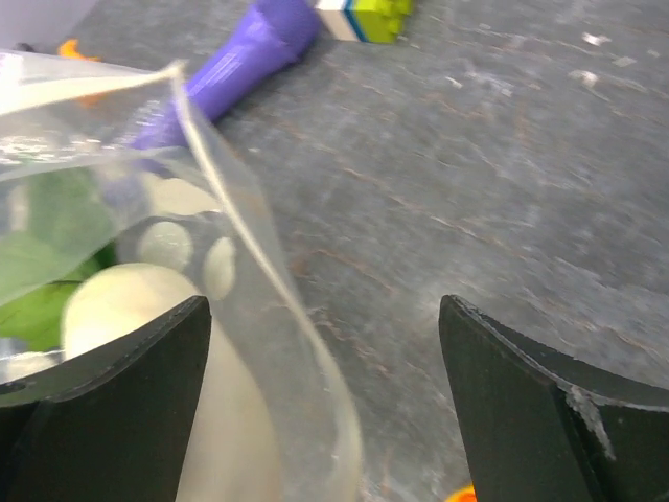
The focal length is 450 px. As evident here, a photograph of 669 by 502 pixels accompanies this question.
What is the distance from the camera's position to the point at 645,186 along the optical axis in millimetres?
217

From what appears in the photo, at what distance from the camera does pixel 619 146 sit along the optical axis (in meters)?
0.23

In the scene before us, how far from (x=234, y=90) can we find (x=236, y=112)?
0.079ft

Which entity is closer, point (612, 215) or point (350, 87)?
point (612, 215)

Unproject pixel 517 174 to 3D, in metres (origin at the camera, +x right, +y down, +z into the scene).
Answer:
(0.100, -0.042, 0.247)

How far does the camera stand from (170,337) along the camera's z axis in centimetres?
10.9

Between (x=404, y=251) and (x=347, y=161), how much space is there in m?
0.08

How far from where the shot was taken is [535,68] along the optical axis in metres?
0.26

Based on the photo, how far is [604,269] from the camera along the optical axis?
21.4 centimetres

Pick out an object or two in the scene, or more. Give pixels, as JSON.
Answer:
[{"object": "egg", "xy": [123, 303]}]

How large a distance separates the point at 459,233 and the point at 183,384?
0.581 ft

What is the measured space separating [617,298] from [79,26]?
0.62m

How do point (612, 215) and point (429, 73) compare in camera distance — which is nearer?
point (612, 215)

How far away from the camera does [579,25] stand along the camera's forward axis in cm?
25.7

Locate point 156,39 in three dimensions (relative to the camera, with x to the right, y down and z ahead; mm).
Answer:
(-180, -213, 451)

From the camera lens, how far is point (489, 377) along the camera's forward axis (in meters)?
0.10

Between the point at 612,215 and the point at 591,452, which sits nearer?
the point at 591,452

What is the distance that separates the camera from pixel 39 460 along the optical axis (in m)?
0.06
